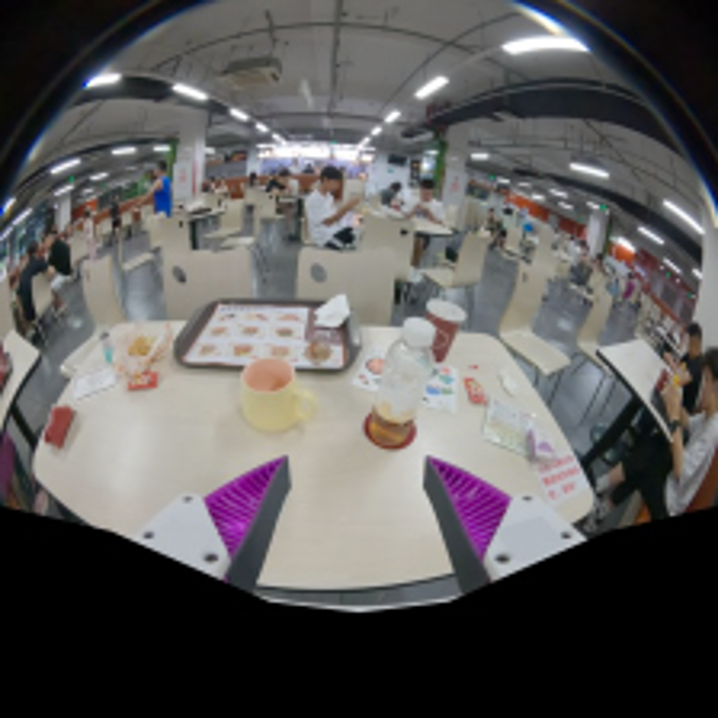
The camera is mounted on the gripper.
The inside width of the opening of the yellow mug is 8.0 centimetres.
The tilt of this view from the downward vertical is 53 deg.
